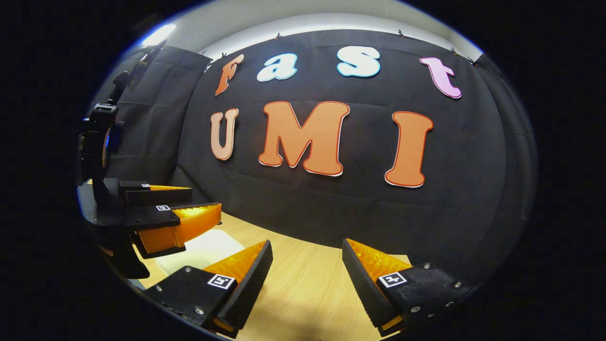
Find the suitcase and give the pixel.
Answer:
(206,247)

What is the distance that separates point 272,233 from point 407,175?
0.66 metres

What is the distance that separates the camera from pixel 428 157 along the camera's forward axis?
0.42 metres

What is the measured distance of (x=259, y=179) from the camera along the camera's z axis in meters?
0.68

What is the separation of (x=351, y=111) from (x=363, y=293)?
54.6cm

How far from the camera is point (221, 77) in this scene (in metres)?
0.75

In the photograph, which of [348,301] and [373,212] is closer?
[348,301]

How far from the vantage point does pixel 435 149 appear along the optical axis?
0.41m

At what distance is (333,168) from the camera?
21.30 inches

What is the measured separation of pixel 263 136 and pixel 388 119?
1.569 feet

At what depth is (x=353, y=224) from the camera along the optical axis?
54.6cm

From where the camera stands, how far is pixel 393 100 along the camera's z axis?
43.8cm

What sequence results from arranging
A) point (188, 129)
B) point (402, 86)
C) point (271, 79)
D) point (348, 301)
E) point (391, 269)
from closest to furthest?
point (391, 269)
point (348, 301)
point (402, 86)
point (271, 79)
point (188, 129)

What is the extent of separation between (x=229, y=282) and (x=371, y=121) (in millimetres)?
557

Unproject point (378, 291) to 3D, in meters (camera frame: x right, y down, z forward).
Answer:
(0.041, 0.071, 0.054)

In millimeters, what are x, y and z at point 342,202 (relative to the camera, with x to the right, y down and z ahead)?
(143, 126, 550)

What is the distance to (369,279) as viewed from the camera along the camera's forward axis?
0.07m

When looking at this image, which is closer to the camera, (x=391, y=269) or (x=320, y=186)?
(x=391, y=269)

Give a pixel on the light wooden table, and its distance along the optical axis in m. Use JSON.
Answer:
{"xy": [303, 295], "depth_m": 0.315}
